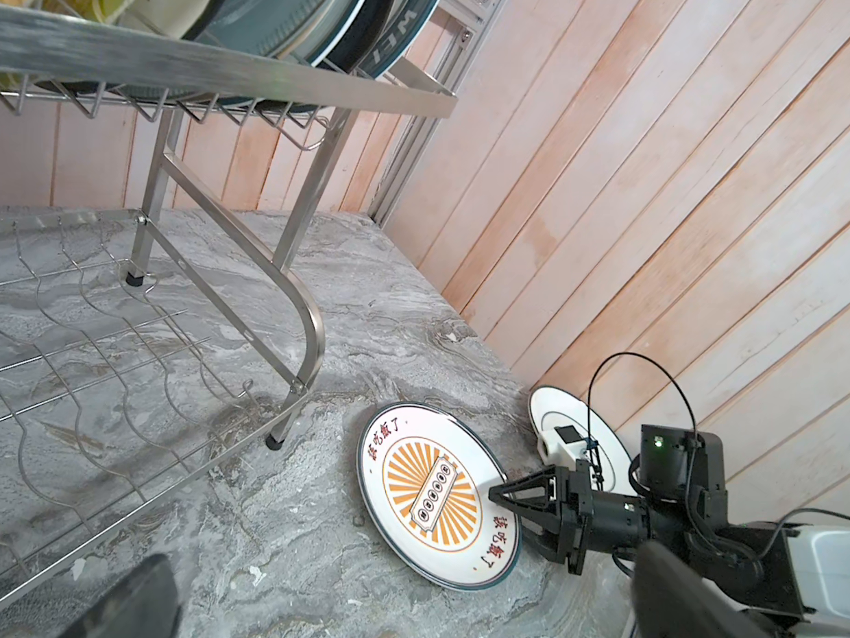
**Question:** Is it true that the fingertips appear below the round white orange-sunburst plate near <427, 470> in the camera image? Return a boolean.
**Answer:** True

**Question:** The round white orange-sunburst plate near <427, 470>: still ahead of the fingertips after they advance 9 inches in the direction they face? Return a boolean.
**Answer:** True

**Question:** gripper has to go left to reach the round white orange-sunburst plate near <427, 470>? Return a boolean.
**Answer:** False

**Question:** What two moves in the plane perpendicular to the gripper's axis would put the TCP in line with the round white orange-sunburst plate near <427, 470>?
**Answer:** Right 1.3 inches / down 11.4 inches

